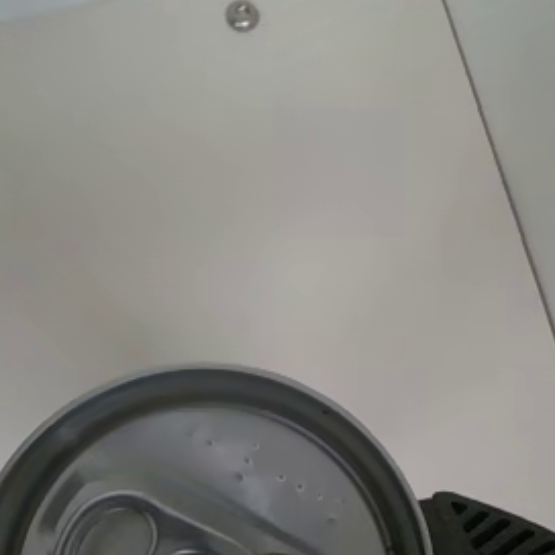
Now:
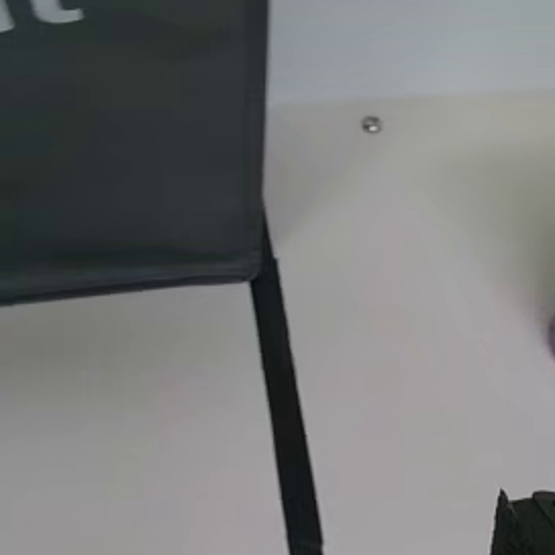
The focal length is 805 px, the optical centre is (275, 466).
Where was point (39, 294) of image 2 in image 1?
out of view
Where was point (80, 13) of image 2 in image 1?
out of view
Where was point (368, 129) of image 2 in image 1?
out of view
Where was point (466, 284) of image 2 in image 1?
[71, 365]
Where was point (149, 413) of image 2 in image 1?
out of view
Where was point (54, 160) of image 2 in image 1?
out of view
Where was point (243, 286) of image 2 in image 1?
out of view
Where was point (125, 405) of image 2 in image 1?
out of view
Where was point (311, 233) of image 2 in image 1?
out of view
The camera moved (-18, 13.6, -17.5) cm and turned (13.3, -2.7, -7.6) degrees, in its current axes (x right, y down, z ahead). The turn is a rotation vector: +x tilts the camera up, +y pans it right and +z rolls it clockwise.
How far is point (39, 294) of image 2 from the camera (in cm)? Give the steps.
Same point in image 1: out of view, so can't triangulate
Depth by eye ≈ 46.7 cm
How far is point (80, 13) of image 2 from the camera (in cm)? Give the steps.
Same point in image 1: out of view, so can't triangulate
Depth by eye ≈ 29.9 cm
